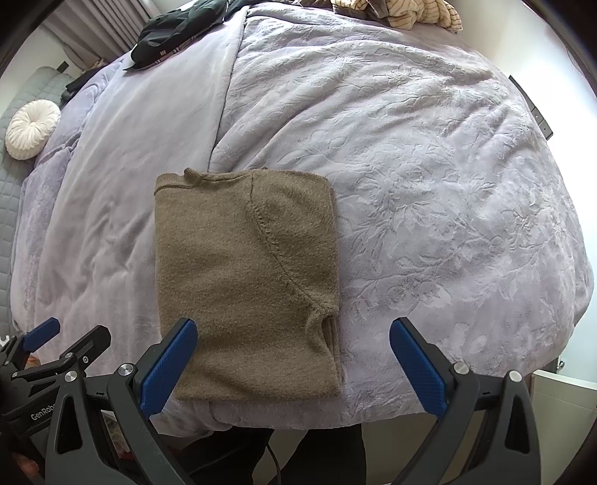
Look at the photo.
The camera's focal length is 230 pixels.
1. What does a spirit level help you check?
Whether a surface is level or plumb
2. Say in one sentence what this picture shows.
A brown knit garment lies on a bed with a pale lilac cover, with black gripper jaws with blue pads in front of it.
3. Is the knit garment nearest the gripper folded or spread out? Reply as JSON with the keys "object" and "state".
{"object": "knit garment", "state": "folded"}
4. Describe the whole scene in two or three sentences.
A bed with a pale lilac, floral-textured cover fills most of the view, and a brown knit garment lies near its front edge. More clothes are at the far end, and a round cream cushion sits to the left. Black gripper parts with blue pads reach in from the bottom, where someone's dark-clothed legs can also be seen.
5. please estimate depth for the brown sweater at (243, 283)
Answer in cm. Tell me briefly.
The depth is 22 cm.
